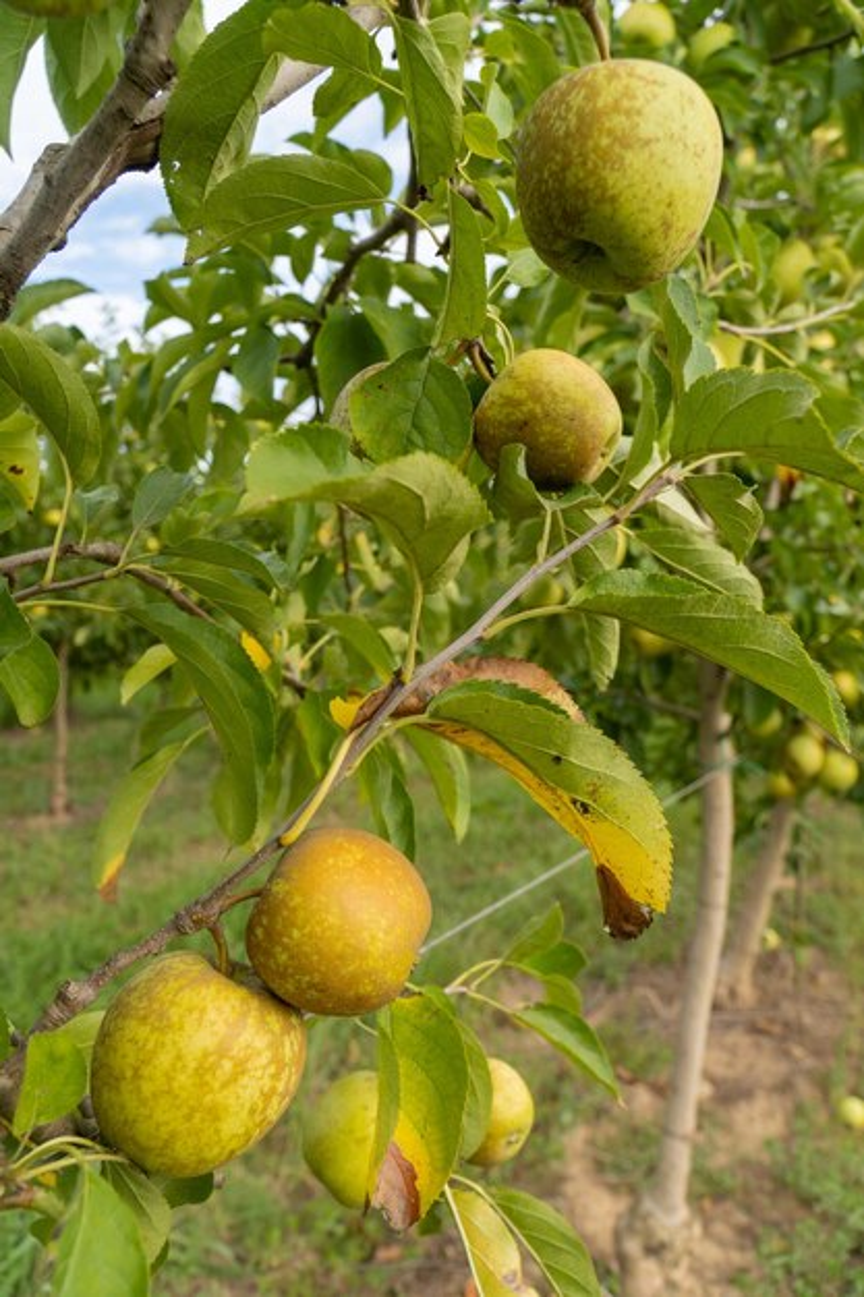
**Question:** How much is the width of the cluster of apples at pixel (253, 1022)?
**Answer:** 4.8 inches

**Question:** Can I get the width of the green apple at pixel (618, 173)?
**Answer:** 2.9 inches

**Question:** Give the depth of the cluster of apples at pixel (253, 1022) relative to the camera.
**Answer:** 18.7 inches

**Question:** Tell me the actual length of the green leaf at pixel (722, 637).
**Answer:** 3.5 inches

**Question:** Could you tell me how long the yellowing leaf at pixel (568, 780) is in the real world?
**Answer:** 3.4 inches

